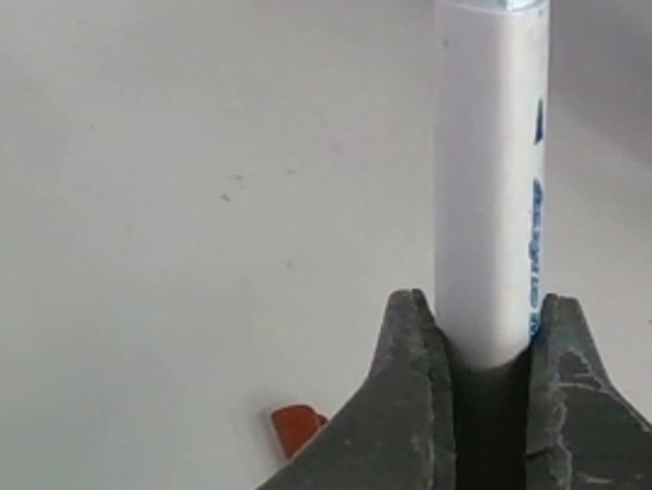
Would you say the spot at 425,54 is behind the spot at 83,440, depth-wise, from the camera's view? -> yes
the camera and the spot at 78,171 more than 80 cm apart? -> no
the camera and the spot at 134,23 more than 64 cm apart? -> no
